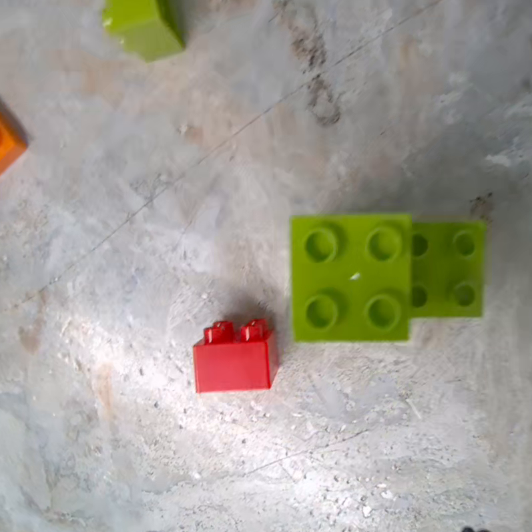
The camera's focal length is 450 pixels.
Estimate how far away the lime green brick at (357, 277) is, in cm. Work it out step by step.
Actual size ≈ 3.8 cm
Edges: (291, 278), (410, 277)
Apparent size = √((410 − 291)² + (278 − 277)²) = 119 px
Distance from the camera = focal length × actual size ÷ apparent size = 450 × 3.8 ÷ 119 = 14.4 cm
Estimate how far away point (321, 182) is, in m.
0.21
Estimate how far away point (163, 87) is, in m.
0.21
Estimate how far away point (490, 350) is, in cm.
22.0
